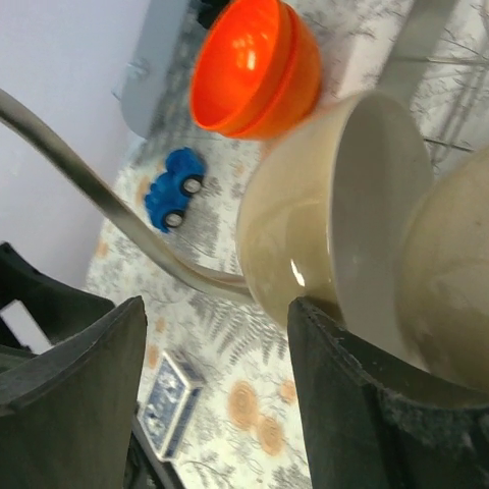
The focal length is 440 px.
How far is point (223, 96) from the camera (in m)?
0.380
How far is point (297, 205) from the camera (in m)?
0.139
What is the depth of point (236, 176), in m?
0.449
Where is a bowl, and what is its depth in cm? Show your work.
Position in the image: (290, 106)
Opposite edges: (260, 138), (312, 32)
Size in the image = sqrt((312 - 260)^2 + (138 - 32)^2) = 118 px
Physical size ≈ 8.6 cm
Distance from the camera = focal length * physical size / size in the image = 440 * 8.6 / 118 = 32.1 cm
